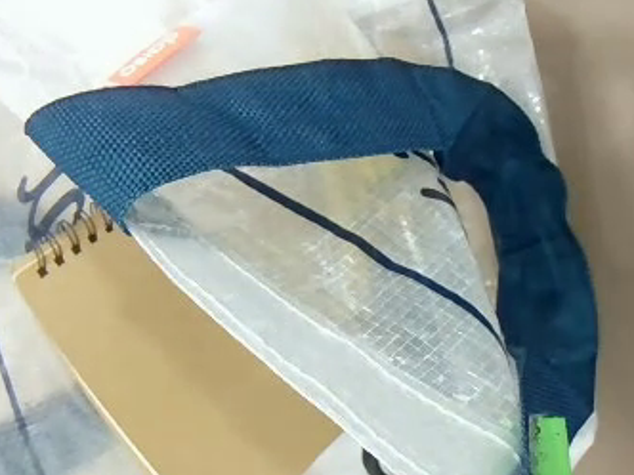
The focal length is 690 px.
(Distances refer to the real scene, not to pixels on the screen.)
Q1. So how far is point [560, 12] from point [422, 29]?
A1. 6.9 centimetres

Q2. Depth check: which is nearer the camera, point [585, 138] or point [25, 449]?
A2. point [25, 449]

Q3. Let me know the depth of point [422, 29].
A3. 28.4 centimetres

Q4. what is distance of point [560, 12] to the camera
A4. 29.4 centimetres

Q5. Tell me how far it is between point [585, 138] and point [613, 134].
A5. 1.3 centimetres

